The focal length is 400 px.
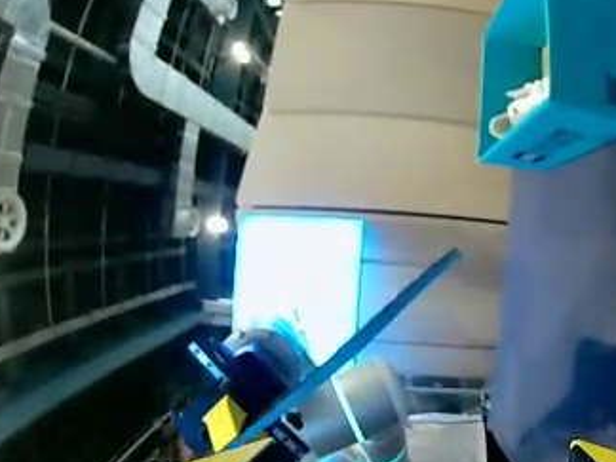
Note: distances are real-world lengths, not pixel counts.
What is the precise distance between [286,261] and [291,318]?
0.938 feet

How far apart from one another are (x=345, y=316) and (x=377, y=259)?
1.114ft

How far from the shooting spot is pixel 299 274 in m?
2.010

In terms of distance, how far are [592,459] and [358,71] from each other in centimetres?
245.9

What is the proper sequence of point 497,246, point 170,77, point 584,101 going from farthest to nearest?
point 170,77 → point 497,246 → point 584,101

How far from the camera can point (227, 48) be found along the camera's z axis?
6.714 metres

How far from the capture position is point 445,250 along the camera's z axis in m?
1.984

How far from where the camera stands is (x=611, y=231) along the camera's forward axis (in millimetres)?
432

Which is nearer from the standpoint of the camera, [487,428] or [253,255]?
[487,428]

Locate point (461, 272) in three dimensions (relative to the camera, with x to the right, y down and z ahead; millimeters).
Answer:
(803, 213, 1994)

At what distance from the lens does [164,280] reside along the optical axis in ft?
21.920

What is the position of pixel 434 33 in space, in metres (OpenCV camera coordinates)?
(0.681, -1.256, 2.195)

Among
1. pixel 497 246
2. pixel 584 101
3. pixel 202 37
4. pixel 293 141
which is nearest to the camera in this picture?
pixel 584 101

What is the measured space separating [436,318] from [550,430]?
157.3cm

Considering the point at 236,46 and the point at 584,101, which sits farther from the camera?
the point at 236,46

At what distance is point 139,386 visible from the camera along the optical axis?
581.6 centimetres

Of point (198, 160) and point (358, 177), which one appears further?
point (198, 160)

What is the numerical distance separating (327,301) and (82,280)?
4.693 m

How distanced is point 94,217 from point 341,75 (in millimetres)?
4484

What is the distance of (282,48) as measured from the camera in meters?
2.408

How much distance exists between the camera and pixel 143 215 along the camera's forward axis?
20.442 ft

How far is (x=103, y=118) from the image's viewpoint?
512.2 centimetres

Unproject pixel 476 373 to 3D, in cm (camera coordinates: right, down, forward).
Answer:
(96.5, 83.0, 208.0)
